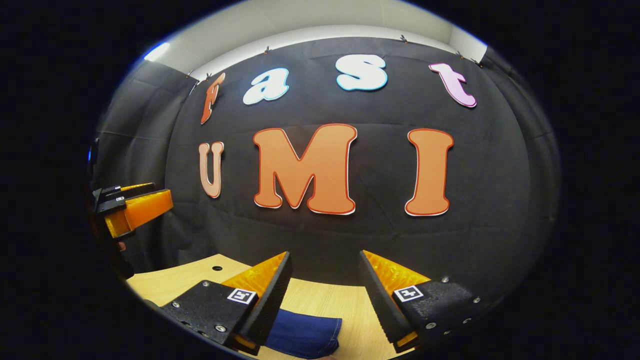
Operator: Let me know whether the spot at x=380, y=296 is farther from the camera than 20 cm.
Robot: nope
Operator: Let me know whether the spot at x=325, y=203 is farther from the camera than 80 cm.
Robot: nope
Operator: Let me know whether the spot at x=448, y=224 is farther from the camera than 30 cm.
Robot: yep
